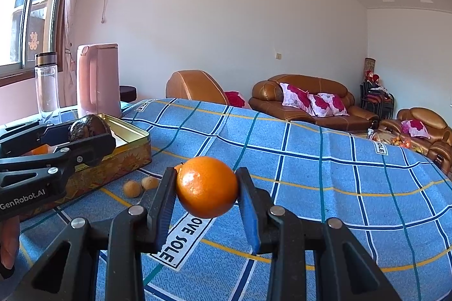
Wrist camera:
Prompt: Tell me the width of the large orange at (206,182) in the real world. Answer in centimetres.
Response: ~3.3 centimetres.

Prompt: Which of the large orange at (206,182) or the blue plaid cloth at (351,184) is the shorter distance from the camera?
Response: The large orange.

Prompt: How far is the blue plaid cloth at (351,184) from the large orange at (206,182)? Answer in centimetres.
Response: ~31.5 centimetres.

